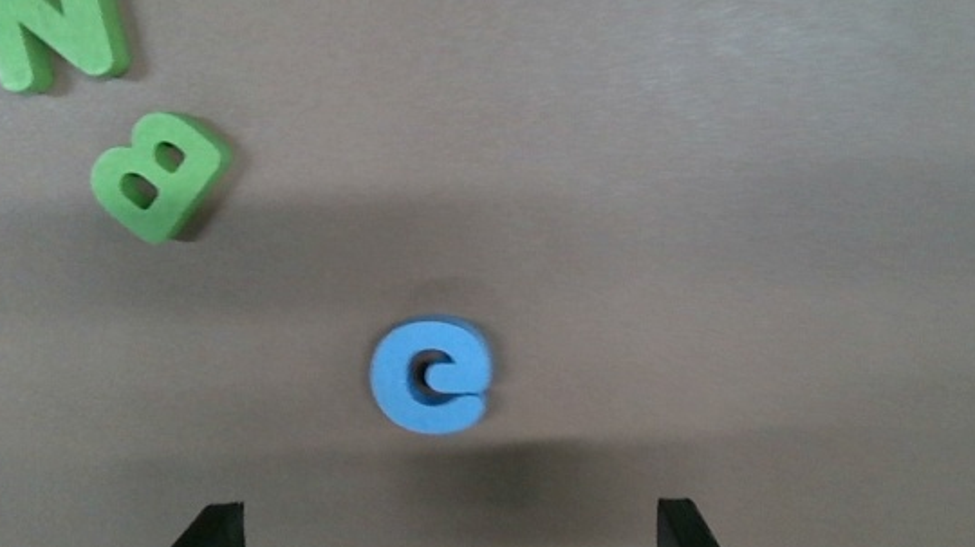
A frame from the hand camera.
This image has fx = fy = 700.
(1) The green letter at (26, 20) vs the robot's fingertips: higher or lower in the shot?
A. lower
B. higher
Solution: B
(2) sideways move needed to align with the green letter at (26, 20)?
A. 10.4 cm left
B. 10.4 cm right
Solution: A
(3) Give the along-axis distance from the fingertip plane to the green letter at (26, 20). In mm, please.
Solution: 19 mm
